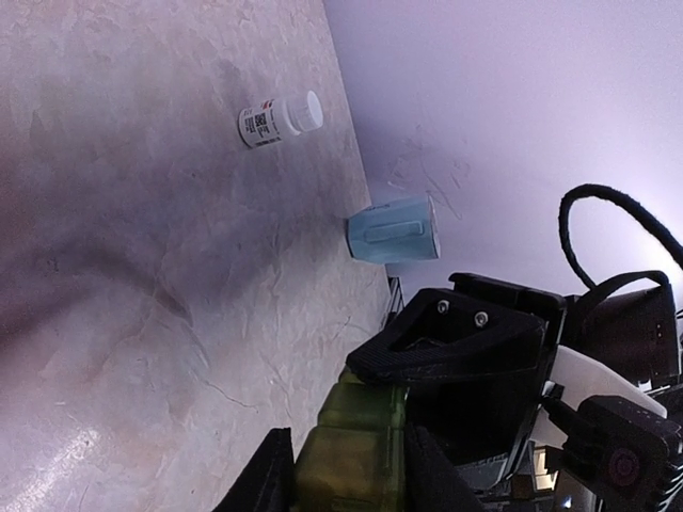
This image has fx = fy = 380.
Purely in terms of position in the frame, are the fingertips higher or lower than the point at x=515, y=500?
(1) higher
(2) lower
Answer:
1
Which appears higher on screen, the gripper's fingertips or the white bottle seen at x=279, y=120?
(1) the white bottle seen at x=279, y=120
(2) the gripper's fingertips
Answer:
1
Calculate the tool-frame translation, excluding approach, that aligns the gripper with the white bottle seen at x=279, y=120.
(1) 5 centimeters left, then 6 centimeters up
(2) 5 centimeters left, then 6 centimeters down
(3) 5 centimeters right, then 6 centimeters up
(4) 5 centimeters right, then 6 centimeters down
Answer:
1
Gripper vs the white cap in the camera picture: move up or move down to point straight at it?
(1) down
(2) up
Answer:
2
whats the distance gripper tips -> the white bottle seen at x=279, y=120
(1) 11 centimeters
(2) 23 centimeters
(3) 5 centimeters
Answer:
2
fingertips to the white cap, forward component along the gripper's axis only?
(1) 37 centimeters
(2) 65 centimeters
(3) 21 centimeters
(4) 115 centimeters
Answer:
3
